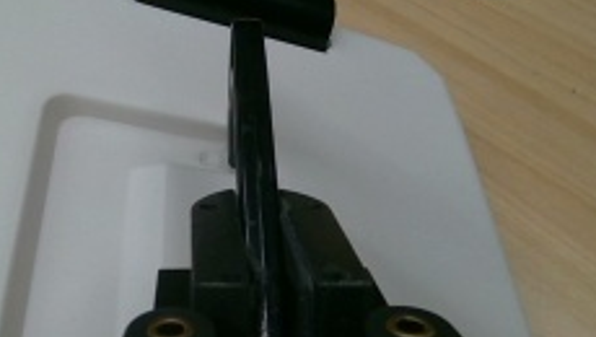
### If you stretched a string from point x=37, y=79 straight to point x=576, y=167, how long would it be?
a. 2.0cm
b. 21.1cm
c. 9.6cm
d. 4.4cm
b.

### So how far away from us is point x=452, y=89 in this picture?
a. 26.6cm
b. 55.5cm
a.

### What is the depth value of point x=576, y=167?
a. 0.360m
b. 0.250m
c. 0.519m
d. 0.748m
b.

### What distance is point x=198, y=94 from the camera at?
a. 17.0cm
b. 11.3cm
a.

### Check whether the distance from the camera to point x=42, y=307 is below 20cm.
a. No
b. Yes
b.

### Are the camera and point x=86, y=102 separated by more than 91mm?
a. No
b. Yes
b.

